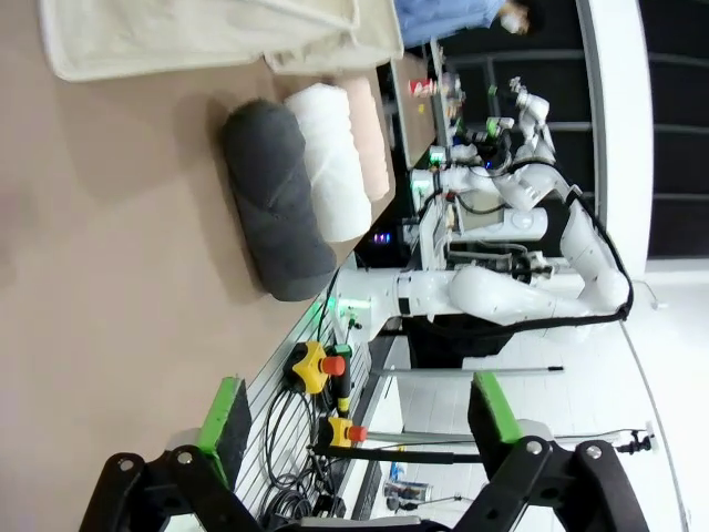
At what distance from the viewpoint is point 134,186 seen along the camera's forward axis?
0.882 ft

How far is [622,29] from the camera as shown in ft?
8.81

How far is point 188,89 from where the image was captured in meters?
0.32

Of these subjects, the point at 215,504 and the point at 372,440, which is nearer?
the point at 215,504

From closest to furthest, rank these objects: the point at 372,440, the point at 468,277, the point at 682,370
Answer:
the point at 468,277 < the point at 372,440 < the point at 682,370

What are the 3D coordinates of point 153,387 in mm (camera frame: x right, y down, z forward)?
(-155, 89, 277)

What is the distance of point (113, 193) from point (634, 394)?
3.23 metres

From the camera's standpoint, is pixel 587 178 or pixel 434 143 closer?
pixel 434 143

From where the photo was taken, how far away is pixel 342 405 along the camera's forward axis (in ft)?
2.97

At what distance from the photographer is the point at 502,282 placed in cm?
86.6

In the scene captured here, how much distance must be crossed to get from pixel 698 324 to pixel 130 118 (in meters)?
4.12

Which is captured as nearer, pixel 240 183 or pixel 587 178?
pixel 240 183

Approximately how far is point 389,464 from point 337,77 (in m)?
1.16

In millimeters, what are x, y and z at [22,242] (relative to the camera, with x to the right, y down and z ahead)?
(-196, -18, 179)

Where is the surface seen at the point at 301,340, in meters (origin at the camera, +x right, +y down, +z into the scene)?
(-0.108, 0.143, 0.828)

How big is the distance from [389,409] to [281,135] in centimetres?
111.4

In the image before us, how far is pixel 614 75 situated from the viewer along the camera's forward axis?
2.90 m

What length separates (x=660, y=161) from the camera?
3029 mm

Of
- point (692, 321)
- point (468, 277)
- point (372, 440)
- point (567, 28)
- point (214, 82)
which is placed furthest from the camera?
point (567, 28)

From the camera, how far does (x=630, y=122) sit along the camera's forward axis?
2.99 meters

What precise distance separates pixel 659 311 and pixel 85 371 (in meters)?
4.16

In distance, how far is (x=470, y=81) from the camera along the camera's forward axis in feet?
12.71

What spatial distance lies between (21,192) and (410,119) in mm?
2032
